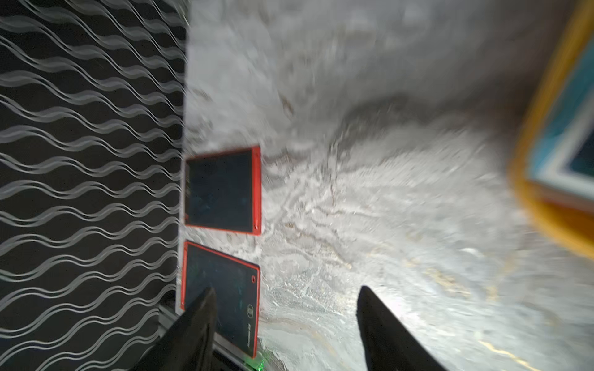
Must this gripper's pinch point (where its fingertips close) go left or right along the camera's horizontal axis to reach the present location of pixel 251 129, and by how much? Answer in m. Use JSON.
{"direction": "left", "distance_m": 0.071}

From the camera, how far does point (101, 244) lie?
422mm

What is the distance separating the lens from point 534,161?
0.458 feet

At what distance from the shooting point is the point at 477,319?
0.668 feet

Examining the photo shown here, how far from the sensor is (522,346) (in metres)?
0.187

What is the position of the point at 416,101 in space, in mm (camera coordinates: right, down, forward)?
(147, -87, 240)

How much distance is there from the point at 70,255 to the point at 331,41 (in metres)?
0.572

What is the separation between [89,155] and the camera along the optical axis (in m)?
0.405

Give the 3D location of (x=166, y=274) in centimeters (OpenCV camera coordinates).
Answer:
(-31.3, 22.0, 53.3)

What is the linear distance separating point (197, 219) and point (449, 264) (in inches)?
17.15

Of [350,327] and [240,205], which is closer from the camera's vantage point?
[350,327]

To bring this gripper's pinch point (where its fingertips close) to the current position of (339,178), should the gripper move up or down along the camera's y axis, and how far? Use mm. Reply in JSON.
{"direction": "up", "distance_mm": 55}

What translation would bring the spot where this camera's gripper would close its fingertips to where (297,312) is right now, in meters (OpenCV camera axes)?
(0.011, 0.131, 0.216)

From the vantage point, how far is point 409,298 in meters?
0.235

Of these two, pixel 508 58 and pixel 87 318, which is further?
pixel 87 318

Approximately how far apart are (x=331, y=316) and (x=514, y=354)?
0.176 m

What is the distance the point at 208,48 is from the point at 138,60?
16.3 cm

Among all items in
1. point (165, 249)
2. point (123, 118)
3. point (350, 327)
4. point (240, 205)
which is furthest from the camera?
point (165, 249)

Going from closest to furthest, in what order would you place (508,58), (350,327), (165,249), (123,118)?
(508,58), (350,327), (123,118), (165,249)

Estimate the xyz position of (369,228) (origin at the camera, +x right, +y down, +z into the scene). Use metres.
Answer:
(0.101, 0.054, 0.262)

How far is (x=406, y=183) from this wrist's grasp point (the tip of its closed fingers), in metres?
0.206

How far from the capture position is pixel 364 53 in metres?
0.275

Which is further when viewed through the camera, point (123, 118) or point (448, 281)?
point (123, 118)

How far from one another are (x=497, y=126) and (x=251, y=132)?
1.070ft

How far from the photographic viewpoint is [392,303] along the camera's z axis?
244 mm

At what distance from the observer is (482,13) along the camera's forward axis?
213mm

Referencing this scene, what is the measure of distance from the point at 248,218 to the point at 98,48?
43.5 cm
